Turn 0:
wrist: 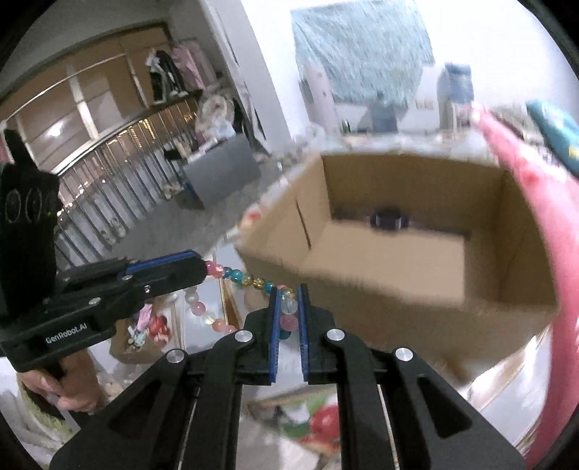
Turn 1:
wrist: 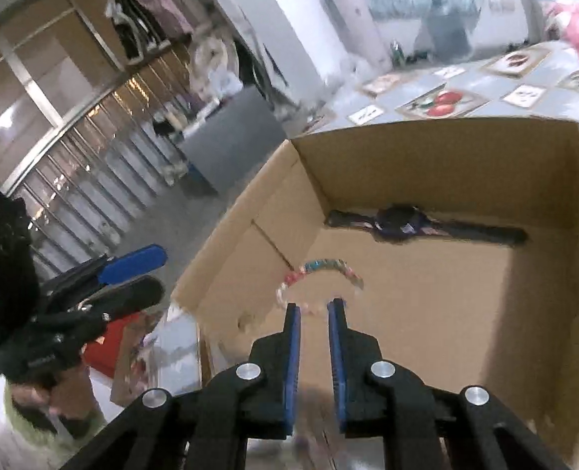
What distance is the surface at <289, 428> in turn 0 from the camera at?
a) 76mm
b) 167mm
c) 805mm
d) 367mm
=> b
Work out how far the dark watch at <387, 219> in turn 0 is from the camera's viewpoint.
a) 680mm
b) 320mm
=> b
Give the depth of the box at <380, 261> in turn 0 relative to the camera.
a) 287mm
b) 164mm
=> a
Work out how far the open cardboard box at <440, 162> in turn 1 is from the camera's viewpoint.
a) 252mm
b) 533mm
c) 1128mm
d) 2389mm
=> a
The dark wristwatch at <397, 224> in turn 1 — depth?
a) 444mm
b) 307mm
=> b
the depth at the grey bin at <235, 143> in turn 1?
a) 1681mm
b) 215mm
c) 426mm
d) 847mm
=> a
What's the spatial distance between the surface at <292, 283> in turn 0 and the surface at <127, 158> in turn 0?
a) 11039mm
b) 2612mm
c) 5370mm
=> b
